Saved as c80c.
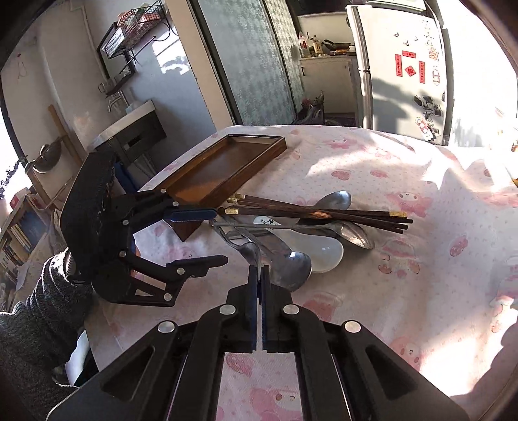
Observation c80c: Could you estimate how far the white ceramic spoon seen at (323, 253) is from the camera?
180 mm

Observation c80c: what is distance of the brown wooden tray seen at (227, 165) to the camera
390 mm

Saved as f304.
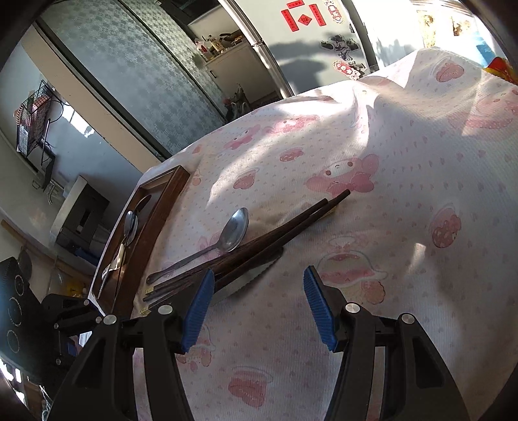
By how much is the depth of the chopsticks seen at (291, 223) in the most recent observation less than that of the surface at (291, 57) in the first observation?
1323 mm

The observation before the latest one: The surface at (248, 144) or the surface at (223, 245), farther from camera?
The surface at (248, 144)

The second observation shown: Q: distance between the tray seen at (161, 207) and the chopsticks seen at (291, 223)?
220 mm

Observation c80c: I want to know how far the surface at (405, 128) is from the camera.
622 mm

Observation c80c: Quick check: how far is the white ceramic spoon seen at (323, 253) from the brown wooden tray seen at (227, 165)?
282 mm

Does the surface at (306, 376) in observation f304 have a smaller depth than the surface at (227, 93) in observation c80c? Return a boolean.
True

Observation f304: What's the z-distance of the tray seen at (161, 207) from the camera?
285 mm

